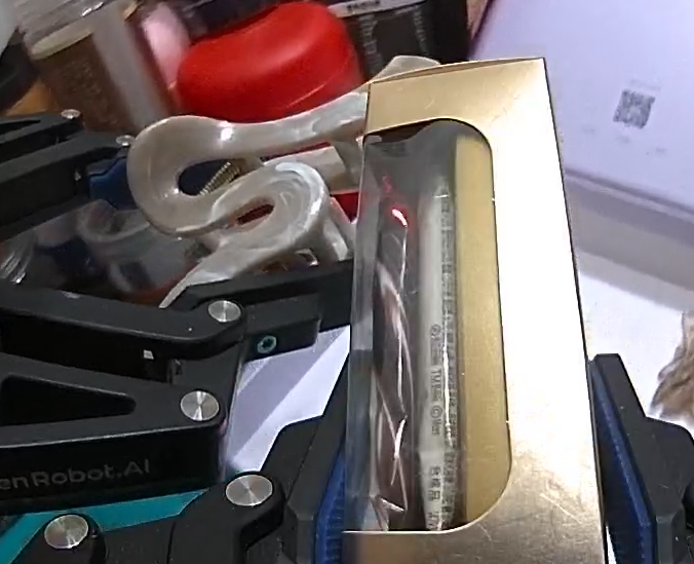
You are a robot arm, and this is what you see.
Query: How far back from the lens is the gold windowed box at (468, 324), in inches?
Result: 3.8
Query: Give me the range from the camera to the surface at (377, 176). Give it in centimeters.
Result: 11.4
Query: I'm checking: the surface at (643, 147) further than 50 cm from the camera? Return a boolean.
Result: False
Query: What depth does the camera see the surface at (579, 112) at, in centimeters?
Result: 31.6
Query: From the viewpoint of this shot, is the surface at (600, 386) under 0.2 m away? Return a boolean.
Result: True
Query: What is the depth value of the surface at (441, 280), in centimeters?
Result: 10.0
